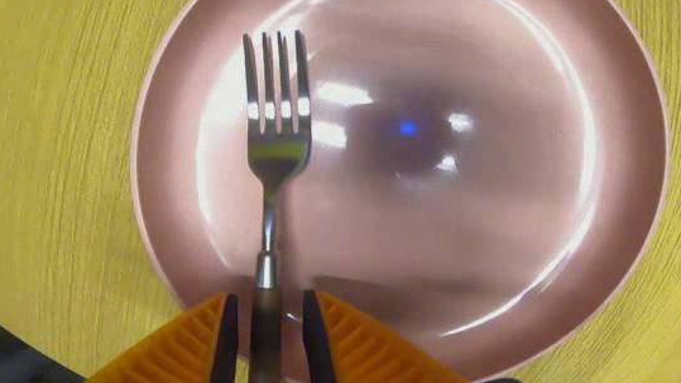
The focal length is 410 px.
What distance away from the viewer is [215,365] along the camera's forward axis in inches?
3.71

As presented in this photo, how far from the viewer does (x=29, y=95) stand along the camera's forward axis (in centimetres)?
15.9

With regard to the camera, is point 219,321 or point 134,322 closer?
point 219,321

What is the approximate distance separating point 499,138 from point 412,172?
36mm

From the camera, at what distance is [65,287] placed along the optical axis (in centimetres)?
17.5

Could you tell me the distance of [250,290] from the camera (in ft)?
0.499

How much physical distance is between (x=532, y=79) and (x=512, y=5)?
3.2cm

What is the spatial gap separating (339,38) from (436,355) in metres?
0.146

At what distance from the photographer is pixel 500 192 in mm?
146

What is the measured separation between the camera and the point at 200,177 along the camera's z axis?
5.65 inches

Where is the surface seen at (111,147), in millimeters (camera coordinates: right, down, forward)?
(-101, -20, 160)

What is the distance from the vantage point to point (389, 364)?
0.327ft

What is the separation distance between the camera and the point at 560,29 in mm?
128

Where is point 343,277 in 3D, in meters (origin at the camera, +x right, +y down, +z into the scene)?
(0.002, 0.038, 0.153)

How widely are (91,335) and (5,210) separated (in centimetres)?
9.5

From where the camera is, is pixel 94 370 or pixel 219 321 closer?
pixel 219 321
